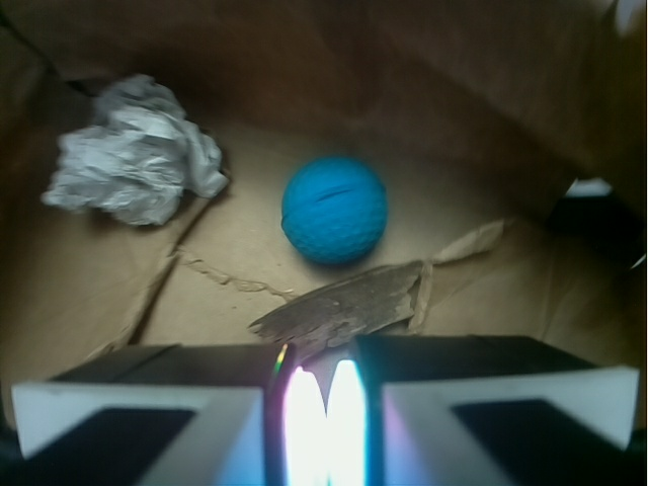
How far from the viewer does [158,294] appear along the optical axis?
0.143m

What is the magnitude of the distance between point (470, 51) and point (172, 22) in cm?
9.9

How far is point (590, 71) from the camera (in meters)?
0.067

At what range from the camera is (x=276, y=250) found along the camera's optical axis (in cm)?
14.7

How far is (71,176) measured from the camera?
0.388 feet

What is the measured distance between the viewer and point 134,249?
0.147m

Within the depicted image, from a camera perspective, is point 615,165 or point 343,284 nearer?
point 615,165

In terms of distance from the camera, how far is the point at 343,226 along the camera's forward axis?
119mm

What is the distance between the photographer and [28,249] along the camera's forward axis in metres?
0.150

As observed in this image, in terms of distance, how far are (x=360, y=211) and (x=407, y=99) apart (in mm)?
49

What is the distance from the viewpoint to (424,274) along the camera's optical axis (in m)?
0.136

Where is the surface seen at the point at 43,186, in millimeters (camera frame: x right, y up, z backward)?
(-132, 30, -157)

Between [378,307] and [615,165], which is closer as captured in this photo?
[615,165]

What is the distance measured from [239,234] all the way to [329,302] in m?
0.050

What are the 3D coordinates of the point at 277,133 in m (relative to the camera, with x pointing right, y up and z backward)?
(-0.014, 0.054, -0.156)

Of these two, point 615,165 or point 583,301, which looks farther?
point 583,301

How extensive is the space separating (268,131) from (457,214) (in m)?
0.093

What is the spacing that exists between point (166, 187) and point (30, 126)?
9.6 cm

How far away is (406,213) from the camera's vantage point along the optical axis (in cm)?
14.6

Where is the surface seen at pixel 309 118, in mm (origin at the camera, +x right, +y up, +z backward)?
(1, 58, -149)

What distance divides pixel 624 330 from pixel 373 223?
0.098 meters
